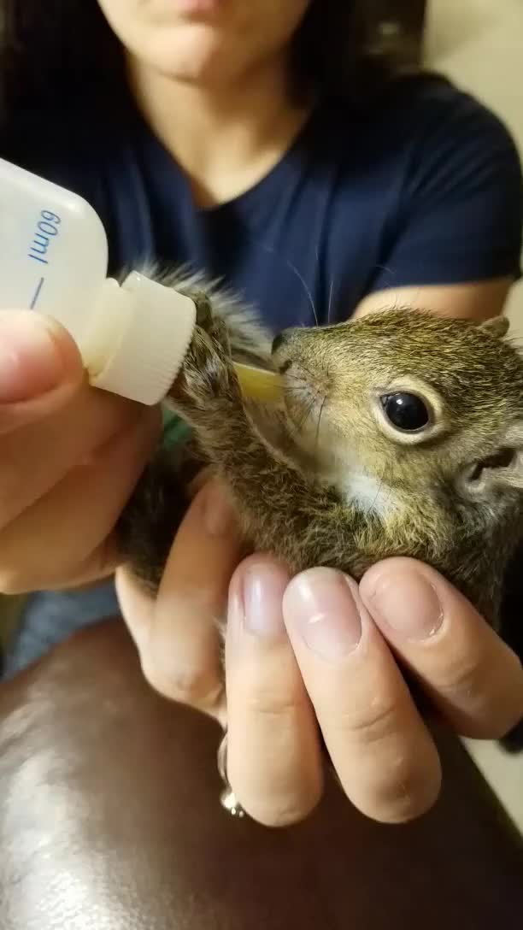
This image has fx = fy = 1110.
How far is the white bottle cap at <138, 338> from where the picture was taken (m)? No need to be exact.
0.20 meters.
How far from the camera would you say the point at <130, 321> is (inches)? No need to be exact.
8 inches.
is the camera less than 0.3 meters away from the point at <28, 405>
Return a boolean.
True
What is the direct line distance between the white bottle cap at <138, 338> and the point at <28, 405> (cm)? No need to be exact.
2 centimeters.
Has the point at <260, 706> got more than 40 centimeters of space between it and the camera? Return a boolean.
False
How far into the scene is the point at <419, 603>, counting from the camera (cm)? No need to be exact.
23 centimeters.
